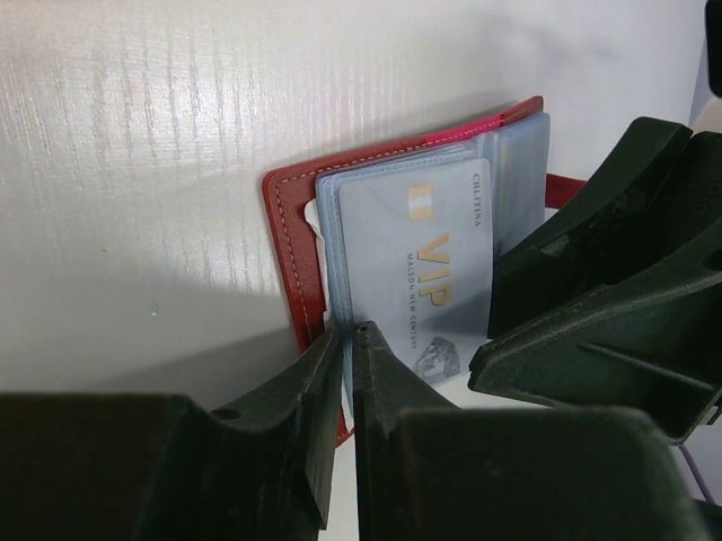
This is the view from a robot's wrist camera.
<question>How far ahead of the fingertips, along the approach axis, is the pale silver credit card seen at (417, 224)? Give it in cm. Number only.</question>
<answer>2.4</answer>
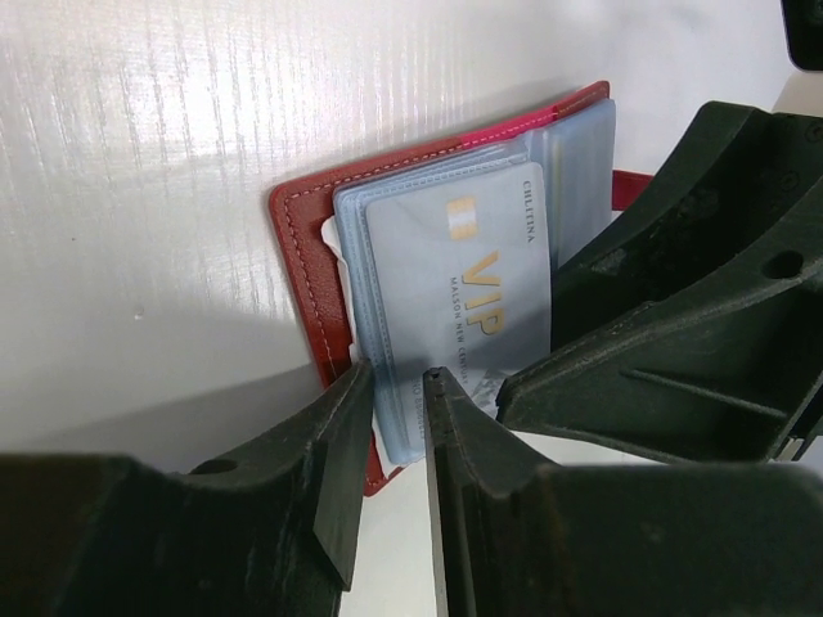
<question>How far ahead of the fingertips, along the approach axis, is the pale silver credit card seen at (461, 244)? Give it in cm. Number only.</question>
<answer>2.6</answer>
